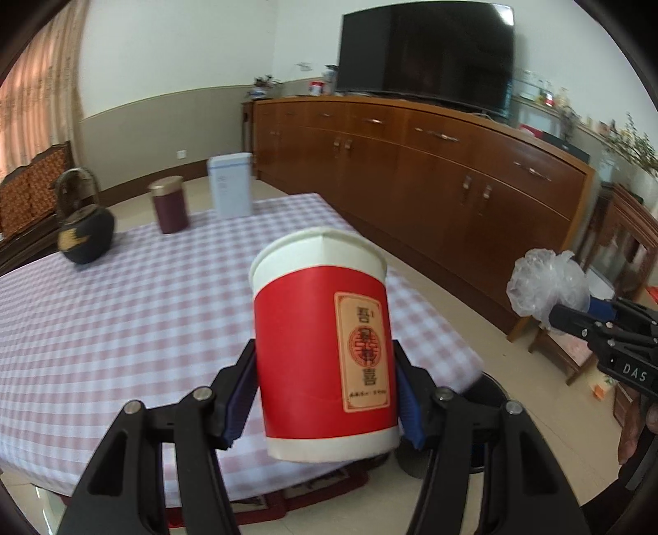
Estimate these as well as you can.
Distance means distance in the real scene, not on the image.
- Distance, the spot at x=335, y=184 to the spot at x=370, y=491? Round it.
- ~143 centimeters
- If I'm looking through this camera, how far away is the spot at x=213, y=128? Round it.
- ~205 centimeters
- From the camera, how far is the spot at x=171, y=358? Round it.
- ~22 centimeters
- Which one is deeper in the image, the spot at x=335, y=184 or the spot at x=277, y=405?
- The spot at x=335, y=184
